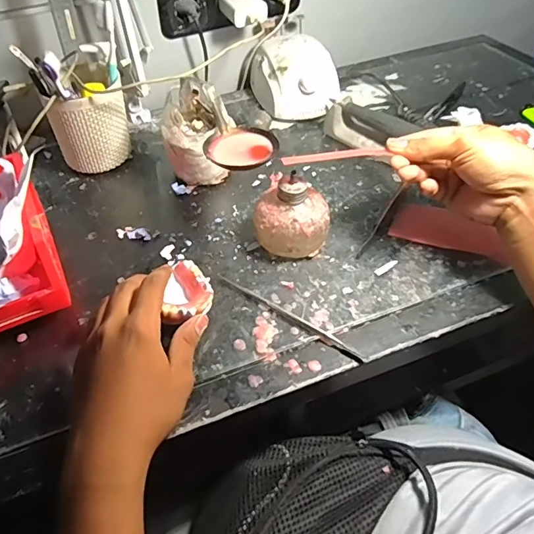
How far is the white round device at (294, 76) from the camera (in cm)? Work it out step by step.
Edges: (295, 30), (294, 122)
Actual size across the view: about 13.6 cm
Size in pixels = sqrt((295 - 294)^2 + (122 - 30)^2) = 92 px
Focal length: about 460 px
Depth = focal length * actual size / size in pixels = 460 * 13.6 / 92 = 68.0 cm
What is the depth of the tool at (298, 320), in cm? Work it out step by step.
Edges: (218, 276), (365, 361)
Actual size across the view: about 15.6 cm
Size in pixels = sqrt((365 - 218)^2 + (361 - 276)^2) = 170 px
Depth = focal length * actual size / size in pixels = 460 * 15.6 / 170 = 42.2 cm
